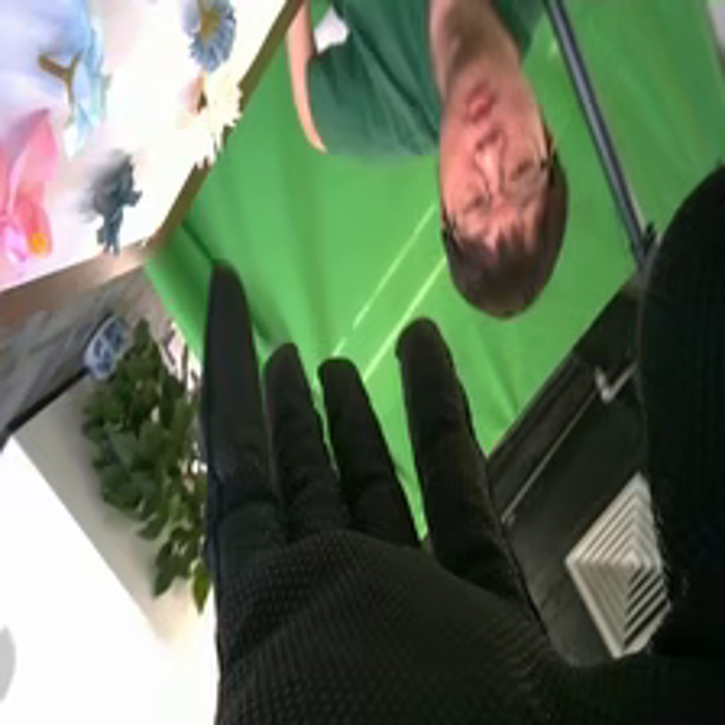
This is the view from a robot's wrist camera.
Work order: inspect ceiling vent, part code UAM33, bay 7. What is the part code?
UAM33
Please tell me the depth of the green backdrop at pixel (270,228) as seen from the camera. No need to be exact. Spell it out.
Four feet.
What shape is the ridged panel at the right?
The ridged panel is square.
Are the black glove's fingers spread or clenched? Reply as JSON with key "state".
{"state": "spread"}
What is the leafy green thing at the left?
A plant
